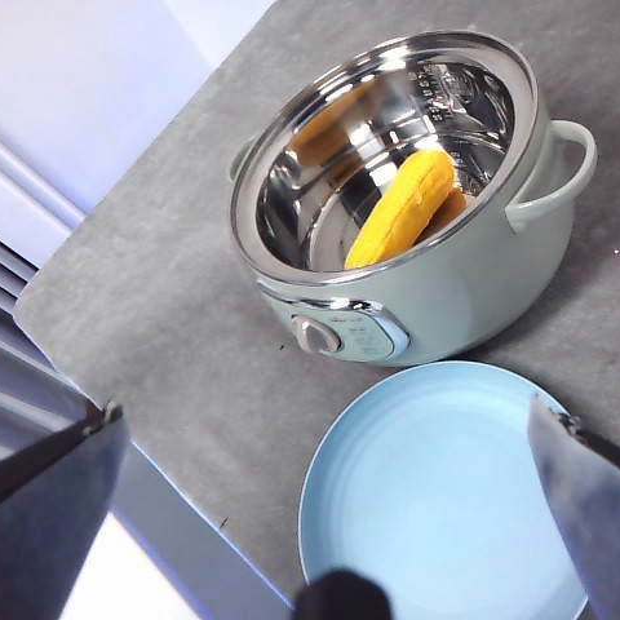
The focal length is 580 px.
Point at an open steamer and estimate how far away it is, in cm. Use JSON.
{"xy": [478, 282], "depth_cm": 37.5}
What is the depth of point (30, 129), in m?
1.40
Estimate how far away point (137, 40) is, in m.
1.46
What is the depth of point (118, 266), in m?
0.76
